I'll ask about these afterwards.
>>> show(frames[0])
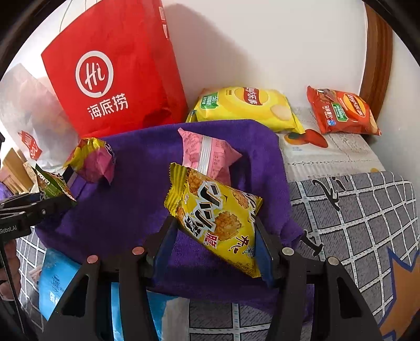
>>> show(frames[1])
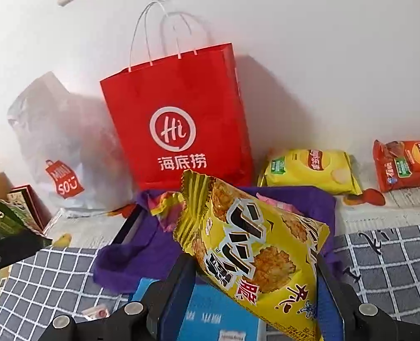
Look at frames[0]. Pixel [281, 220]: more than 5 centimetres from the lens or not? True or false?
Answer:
True
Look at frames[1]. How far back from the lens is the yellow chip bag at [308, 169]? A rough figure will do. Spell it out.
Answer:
Forty-four centimetres
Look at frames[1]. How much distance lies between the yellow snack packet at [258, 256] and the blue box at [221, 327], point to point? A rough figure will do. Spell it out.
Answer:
Seventeen centimetres
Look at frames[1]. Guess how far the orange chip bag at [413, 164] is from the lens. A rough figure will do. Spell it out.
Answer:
Thirty-eight centimetres
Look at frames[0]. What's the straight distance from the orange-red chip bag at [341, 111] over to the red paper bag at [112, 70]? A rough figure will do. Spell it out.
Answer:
Forty centimetres
